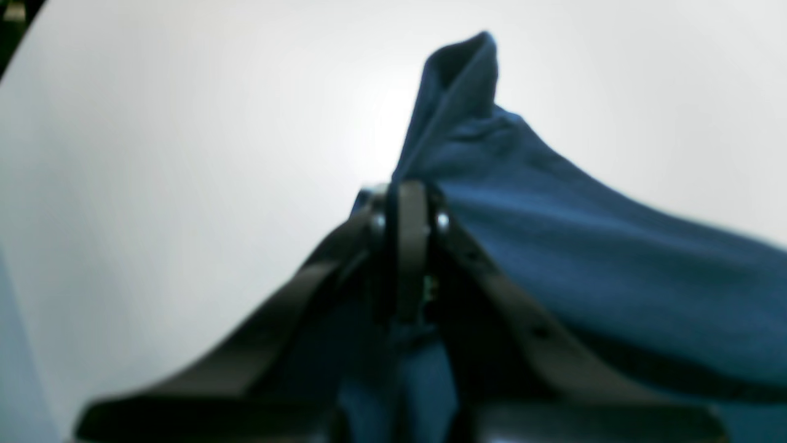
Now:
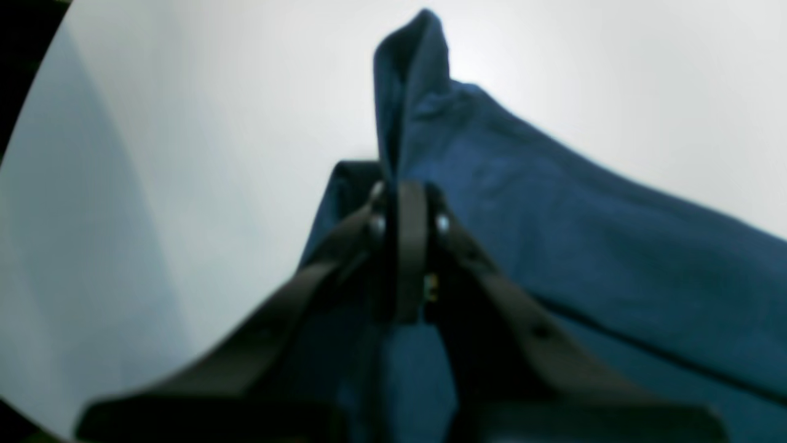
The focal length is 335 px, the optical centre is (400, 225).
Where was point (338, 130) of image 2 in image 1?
[231, 237]
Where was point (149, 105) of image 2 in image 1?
[21, 232]
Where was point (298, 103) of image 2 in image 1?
[187, 212]
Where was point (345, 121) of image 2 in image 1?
[238, 227]
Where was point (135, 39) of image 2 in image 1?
[13, 163]
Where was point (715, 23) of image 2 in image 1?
[612, 88]
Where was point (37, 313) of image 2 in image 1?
out of view
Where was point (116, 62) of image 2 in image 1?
out of view
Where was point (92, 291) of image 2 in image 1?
out of view
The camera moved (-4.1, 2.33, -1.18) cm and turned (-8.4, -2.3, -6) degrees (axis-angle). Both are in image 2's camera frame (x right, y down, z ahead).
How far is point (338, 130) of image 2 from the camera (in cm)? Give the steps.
Match in image 1: (231, 237)
Lens distortion: small
Corrected for the turn = (231, 237) rotated by (8.4, 2.3, 6) degrees = (248, 171)
Parallax in x = 248 - 338 = -90 px
Pixels from centre = 248 - 400 = -152 px
Depth = (focal length * move right - pixels from centre * move ahead) / parallax = (335 * (-4.1) - (-152) * (-1.18)) / (-90) = (-1373.5 - 179.36) / (-90) = -1552.86 / (-90) = 17.3 cm
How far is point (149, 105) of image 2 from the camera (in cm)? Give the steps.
Match in image 1: (21, 232)
Lens distortion: too large to triangulate
Estimated depth: about 16.9 cm
